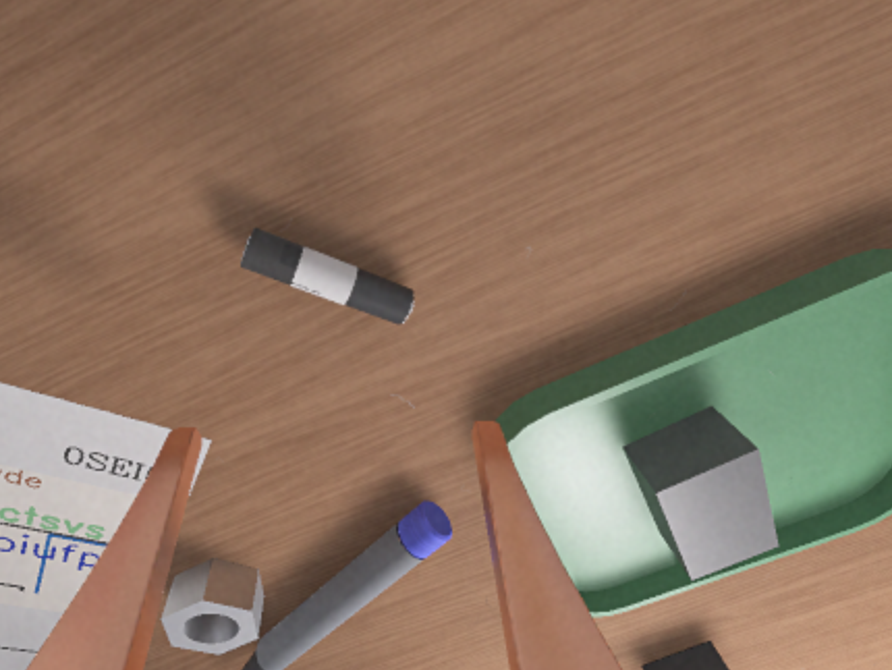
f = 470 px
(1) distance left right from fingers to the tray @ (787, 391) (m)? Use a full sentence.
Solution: Relative to the jaws, the side-to-side position of the tray @ (787, 391) is 0.151 m to the right.
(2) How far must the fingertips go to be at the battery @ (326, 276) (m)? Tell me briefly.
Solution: The battery @ (326, 276) sits 0.038 m from the gripper's fingertips.
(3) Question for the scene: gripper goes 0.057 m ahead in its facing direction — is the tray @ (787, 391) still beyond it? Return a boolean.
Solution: false
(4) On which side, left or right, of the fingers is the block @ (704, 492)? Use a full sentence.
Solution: Horizontally, the block @ (704, 492) is offset from the gripper to the right.
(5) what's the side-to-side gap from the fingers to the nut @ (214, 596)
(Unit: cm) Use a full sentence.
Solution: The lateral move that lines the hand up with the nut @ (214, 596) is 5.2 cm to the left.
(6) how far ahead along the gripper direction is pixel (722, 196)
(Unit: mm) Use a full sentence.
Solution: Depth-wise, along the approach, pixel (722, 196) lies in front of the fingers by 50 mm.
